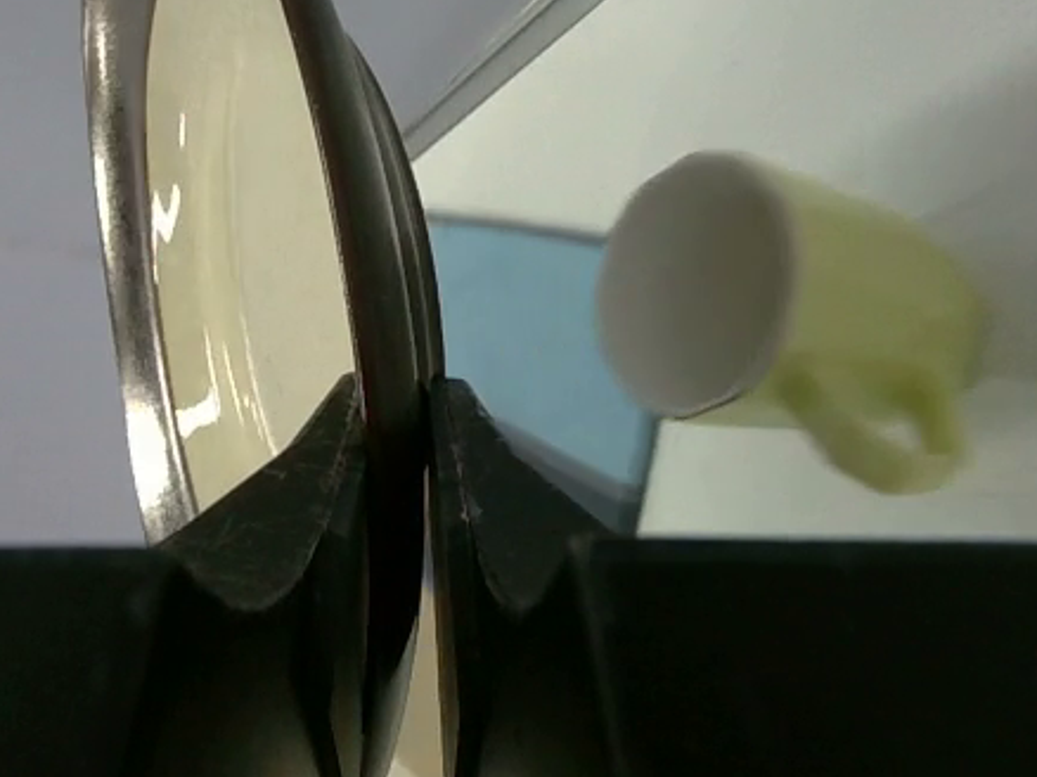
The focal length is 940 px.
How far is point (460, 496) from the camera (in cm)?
9.2
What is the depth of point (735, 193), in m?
0.281
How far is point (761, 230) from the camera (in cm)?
26.9
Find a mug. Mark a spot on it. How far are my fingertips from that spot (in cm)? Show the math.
Where the fingertips would meet: at (401, 392), depth ~ 14.9 cm
Mug: at (770, 299), depth ~ 26.1 cm
Forward = object depth - fingertip depth = 26.1 - 14.9 = 11.2 cm
Right of the fingertips ~ 10.4 cm
Down from the fingertips ~ -1.0 cm
Distance = sqrt(forward**2 + right**2 + down**2) = sqrt(11.2**2 + 10.4**2 + (-1.0)**2) = 15.3 cm
